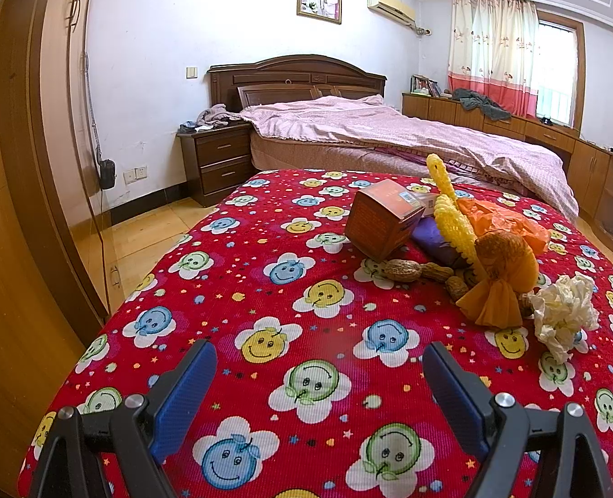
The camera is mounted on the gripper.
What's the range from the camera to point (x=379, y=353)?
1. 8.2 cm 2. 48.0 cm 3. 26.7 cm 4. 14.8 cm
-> 4. 14.8 cm
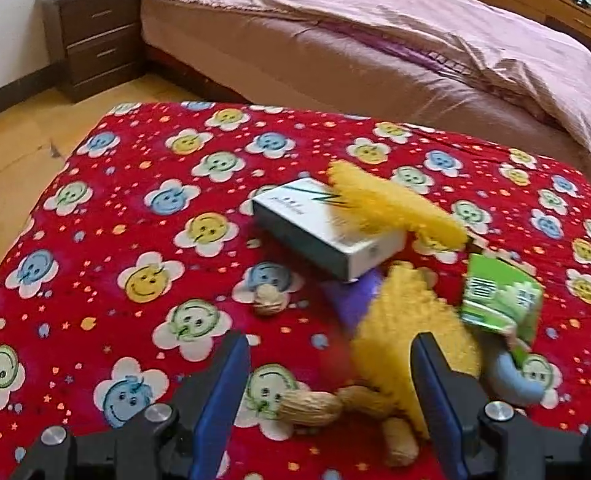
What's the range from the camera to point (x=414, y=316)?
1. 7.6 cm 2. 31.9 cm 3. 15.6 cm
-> 3. 15.6 cm
